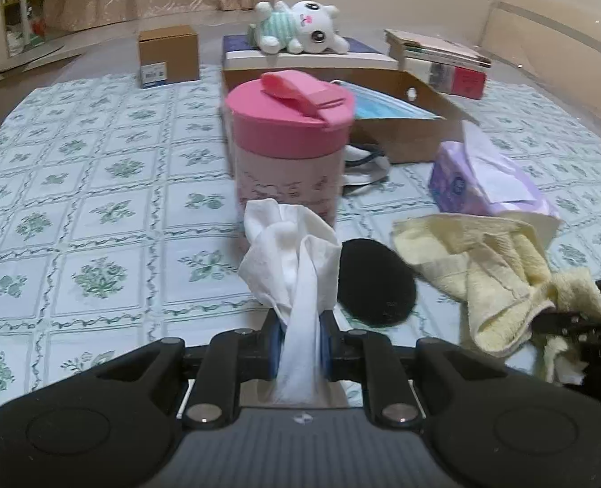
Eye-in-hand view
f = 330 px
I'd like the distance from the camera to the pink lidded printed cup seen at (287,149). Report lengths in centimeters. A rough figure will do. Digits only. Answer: 20
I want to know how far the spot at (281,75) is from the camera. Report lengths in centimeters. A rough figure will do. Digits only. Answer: 21
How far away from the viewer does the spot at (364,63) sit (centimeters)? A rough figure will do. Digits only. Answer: 61
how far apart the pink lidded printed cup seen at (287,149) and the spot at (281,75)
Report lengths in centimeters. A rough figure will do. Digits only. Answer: 5
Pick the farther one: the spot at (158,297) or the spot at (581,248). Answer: spot at (581,248)
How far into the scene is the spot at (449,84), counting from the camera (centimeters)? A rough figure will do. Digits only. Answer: 68
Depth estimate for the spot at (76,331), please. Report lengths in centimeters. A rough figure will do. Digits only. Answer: 21
